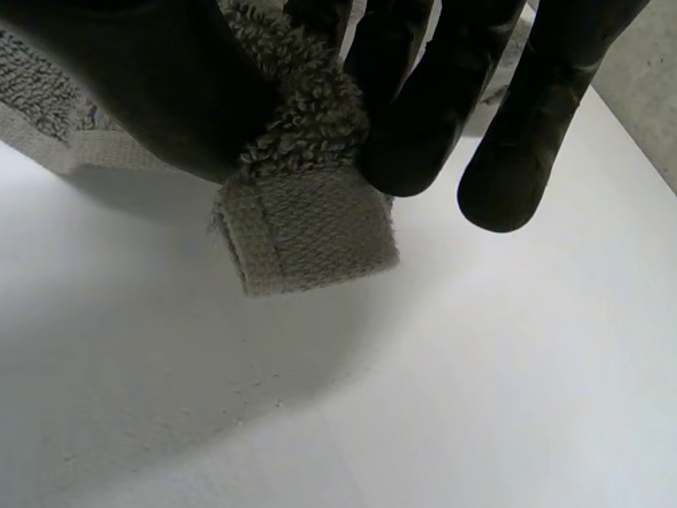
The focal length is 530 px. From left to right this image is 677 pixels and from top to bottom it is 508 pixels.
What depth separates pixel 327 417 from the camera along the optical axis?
0.514 ft

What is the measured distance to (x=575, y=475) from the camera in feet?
0.691

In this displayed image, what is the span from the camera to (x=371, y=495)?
0.499ft

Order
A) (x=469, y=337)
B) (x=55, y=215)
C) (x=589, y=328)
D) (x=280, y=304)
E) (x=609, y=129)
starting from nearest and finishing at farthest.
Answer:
(x=55, y=215), (x=280, y=304), (x=469, y=337), (x=589, y=328), (x=609, y=129)

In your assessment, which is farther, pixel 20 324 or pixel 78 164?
pixel 78 164

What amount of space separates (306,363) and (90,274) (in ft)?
0.219

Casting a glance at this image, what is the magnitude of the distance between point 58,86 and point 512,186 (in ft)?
0.413

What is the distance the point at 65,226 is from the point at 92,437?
55 millimetres

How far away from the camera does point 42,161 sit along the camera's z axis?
143 mm

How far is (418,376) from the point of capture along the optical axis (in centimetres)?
18.8

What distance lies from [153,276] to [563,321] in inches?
8.05

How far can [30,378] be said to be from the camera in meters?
0.116

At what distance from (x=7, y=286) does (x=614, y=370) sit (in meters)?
0.270

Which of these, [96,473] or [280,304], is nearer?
[96,473]

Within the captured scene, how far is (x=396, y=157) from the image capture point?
0.352 ft

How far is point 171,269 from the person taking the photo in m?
0.151

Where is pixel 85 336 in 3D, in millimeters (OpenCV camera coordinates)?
(-61, 20, 127)

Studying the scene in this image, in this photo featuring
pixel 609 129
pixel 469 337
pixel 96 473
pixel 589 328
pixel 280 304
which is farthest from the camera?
pixel 609 129

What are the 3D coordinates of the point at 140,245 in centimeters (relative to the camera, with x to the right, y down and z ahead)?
(-5.6, -0.3, 14.9)

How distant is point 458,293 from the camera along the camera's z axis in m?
0.227

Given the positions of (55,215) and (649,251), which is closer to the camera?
(55,215)

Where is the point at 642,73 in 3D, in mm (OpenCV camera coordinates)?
(323, -192, 555)

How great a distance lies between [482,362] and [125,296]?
0.139 meters
